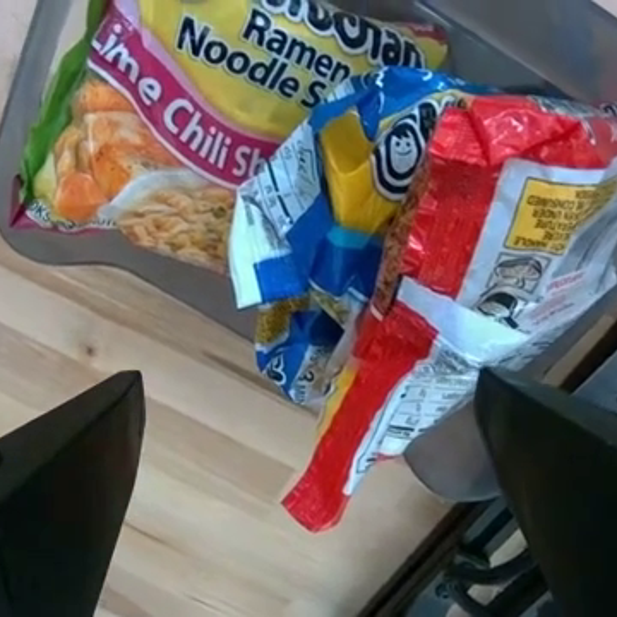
Q: quick one: does the noodle packet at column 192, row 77 have to move left or right to line up with the gripper?
A: Right.
Q: Can you tell me whether moving the gripper 1 inch forward would bring its fingertips beyond the noodle packet? Reply YES or NO.
A: NO.
